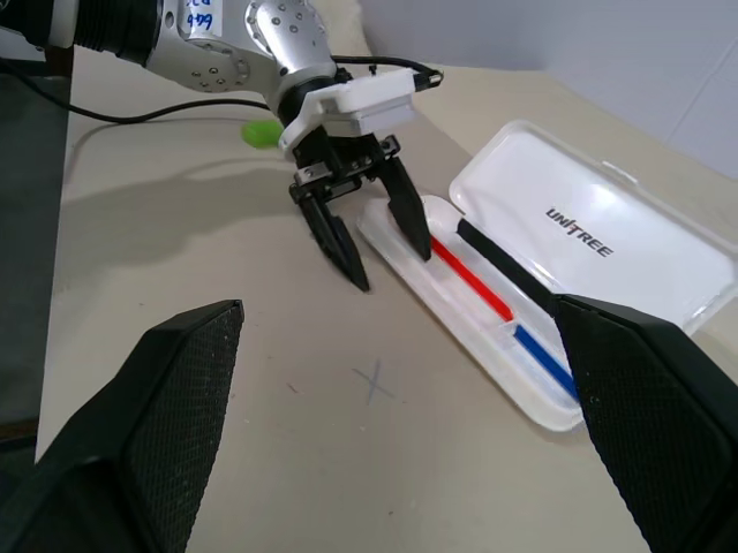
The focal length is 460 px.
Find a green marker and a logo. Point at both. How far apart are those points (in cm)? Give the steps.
Green marker: pixel (262, 135), depth ≈ 41.0 cm
Logo: pixel (574, 230), depth ≈ 32.2 cm
Difference across the image ≈ 25.9 cm
Depth difference = 41.0 - 32.2 = 8.8 cm
Distance = √(difference across the image² + depth difference²) = √(25.9² + 8.8²) = 27.4 cm
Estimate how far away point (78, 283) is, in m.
0.26
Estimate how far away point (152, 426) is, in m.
0.06
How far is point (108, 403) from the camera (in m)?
0.06
